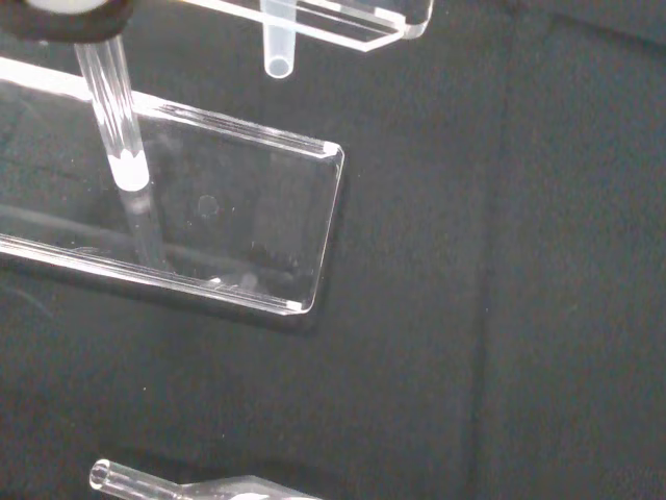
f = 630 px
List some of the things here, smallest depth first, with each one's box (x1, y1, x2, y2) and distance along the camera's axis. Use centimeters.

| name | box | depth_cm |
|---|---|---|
| translucent plastic tube | [261, 0, 297, 79] | 20.2 |
| translucent plastic tube | [75, 35, 150, 192] | 22.1 |
| clear plastic tray | [0, 57, 344, 316] | 31.5 |

